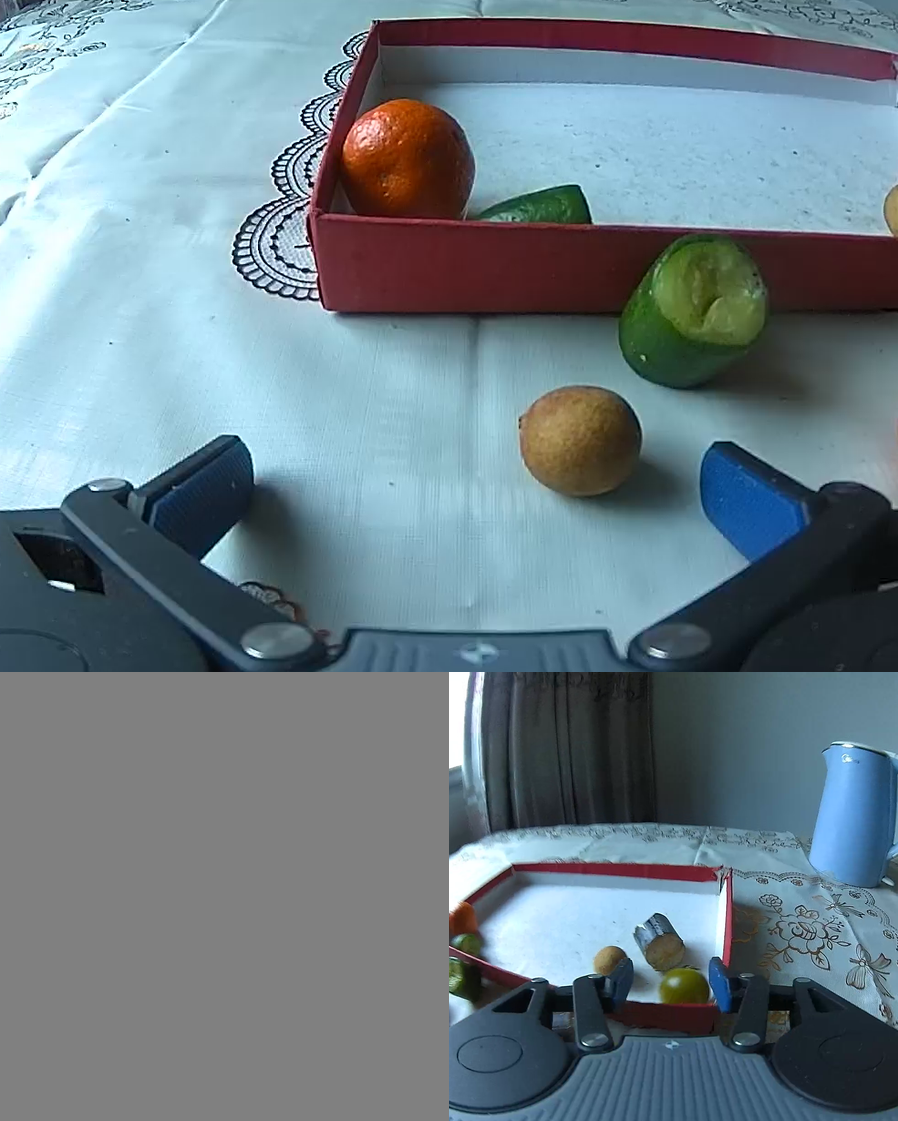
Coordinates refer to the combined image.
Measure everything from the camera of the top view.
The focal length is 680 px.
open gripper how much for the longan @ x=580, y=441? Use a full sentence.
Side to side, the width of the longan @ x=580, y=441 is about 27 millimeters.
The red box @ x=497, y=267 vs the longan @ x=580, y=441, which is nearer the lens? Use a full sentence.
Of the red box @ x=497, y=267 and the longan @ x=580, y=441, nearest the camera position is the longan.
